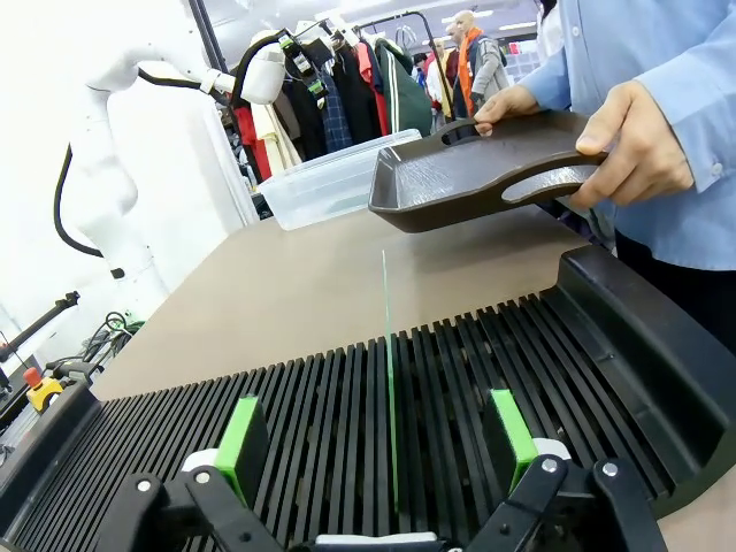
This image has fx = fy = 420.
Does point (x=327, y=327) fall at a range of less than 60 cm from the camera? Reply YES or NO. YES
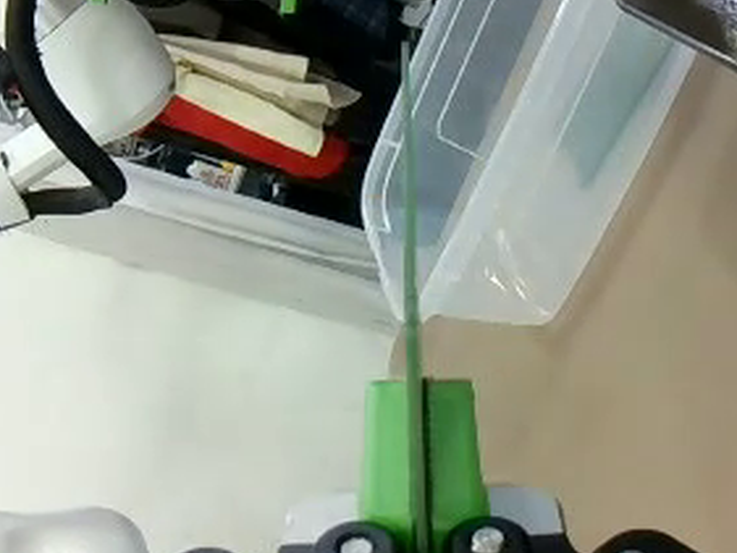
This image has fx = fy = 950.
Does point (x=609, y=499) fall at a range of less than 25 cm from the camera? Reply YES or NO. NO
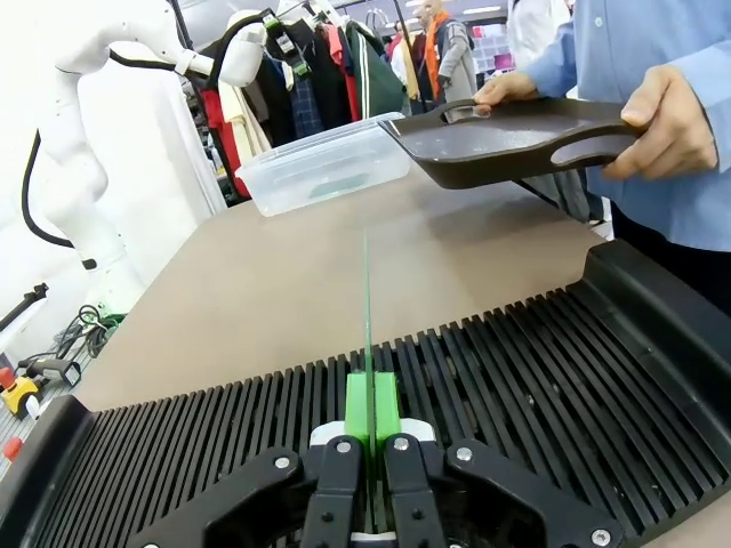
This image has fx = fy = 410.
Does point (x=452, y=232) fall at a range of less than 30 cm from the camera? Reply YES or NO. NO
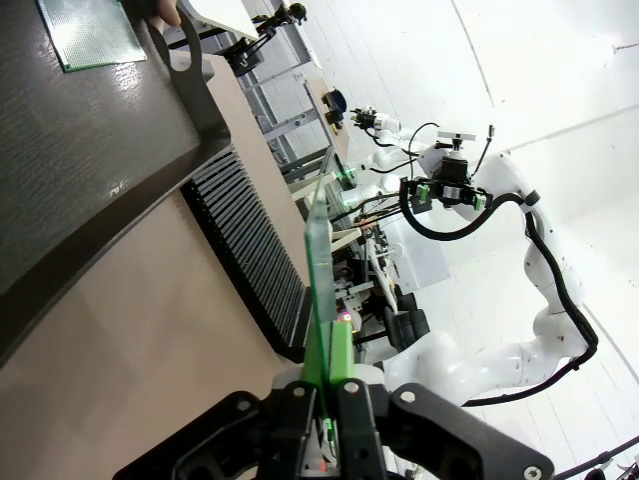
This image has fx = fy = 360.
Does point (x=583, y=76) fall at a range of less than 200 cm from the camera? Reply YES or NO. NO
